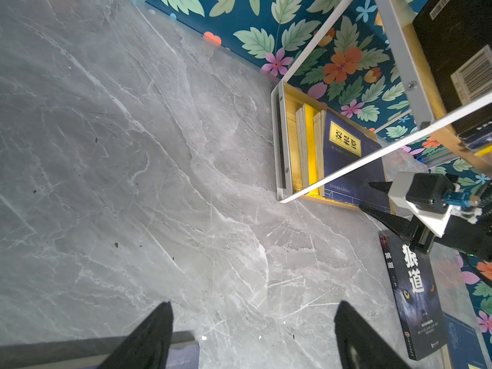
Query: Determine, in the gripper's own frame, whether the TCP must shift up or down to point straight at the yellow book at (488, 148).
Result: Shift up.
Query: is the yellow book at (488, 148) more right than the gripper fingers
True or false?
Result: True
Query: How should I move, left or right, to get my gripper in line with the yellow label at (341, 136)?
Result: Going by the photo, right.
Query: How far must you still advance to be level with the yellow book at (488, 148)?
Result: About 0.12 metres, forward only.
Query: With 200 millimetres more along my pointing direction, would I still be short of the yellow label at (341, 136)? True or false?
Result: True
